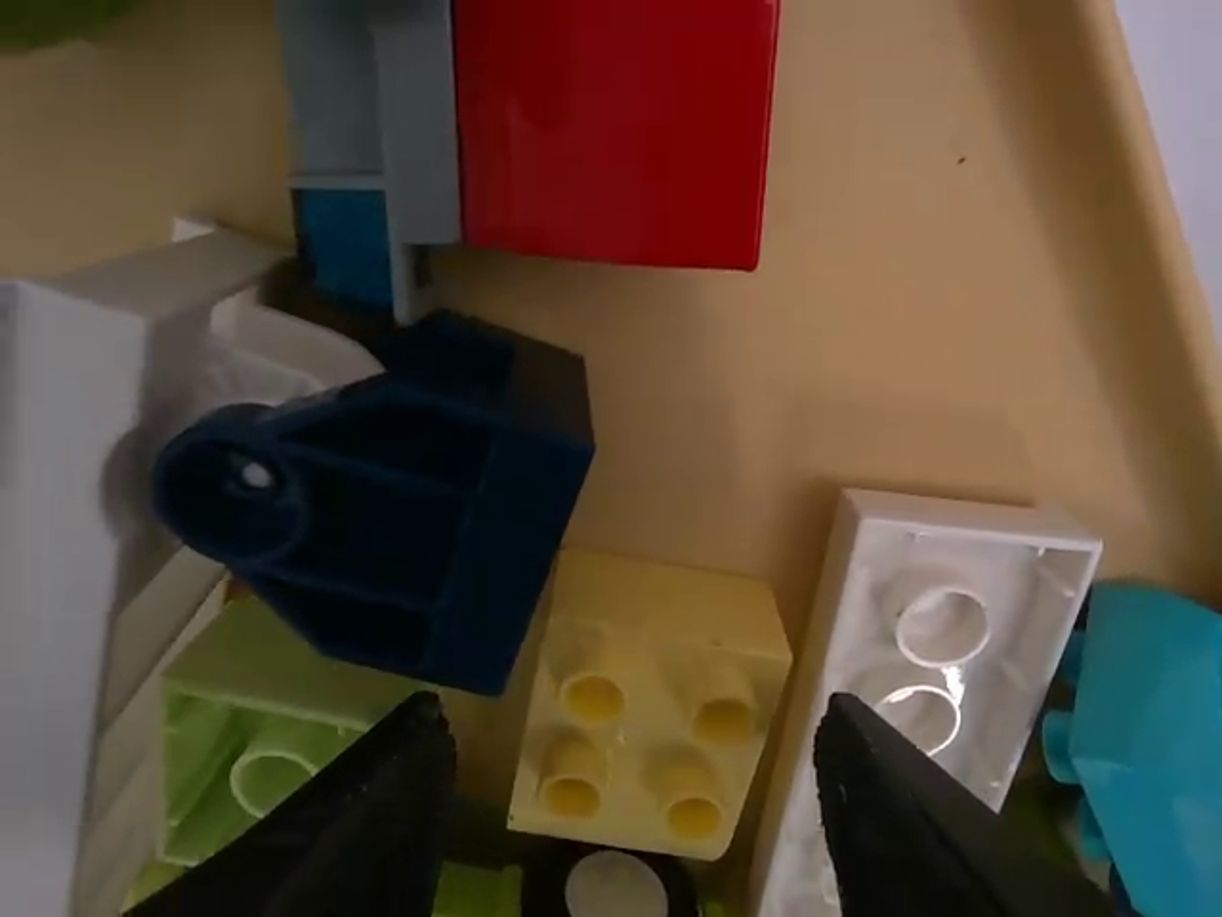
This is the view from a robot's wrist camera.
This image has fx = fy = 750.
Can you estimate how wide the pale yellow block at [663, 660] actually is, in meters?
about 0.031 m
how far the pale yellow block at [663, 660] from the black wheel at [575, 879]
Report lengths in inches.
about 1.9 in
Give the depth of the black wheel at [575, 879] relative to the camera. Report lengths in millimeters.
about 119 mm
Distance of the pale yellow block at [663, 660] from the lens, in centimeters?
about 9.6 cm
